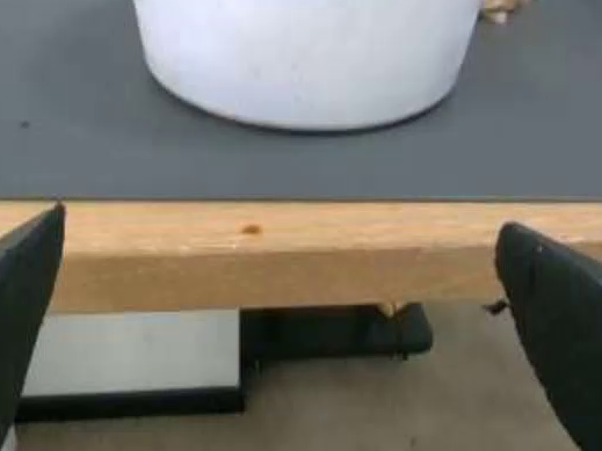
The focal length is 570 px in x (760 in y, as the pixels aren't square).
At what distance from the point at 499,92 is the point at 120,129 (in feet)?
0.677

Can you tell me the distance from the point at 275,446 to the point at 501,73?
0.873 m

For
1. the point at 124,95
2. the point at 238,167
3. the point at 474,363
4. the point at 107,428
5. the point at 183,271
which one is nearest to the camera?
the point at 183,271

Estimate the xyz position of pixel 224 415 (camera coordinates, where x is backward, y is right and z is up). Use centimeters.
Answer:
(-114.6, -15.9, -29.4)

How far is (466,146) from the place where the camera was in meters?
0.280

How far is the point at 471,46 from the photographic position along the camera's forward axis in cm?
37.7

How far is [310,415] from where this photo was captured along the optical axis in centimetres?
116.6

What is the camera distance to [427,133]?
11.21 inches

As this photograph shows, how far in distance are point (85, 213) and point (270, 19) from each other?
0.096 m

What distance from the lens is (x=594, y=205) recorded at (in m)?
0.252

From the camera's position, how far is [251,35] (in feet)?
0.787

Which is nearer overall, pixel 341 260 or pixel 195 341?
pixel 341 260

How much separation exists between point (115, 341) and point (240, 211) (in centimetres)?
94.6

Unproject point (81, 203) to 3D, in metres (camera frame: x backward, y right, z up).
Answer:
(-0.222, -0.090, 0.007)

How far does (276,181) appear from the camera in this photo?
0.804ft

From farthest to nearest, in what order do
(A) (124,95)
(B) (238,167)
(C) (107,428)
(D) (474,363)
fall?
(D) (474,363), (C) (107,428), (A) (124,95), (B) (238,167)

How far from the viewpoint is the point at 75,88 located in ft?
0.973

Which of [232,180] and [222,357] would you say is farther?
[222,357]

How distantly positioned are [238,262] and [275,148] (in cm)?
6.3

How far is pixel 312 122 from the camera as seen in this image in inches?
10.47

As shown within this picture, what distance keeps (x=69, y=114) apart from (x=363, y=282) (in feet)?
0.530

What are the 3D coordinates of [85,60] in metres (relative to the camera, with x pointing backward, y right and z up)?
(-0.326, -0.129, 0.074)

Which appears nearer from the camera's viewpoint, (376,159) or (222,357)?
(376,159)
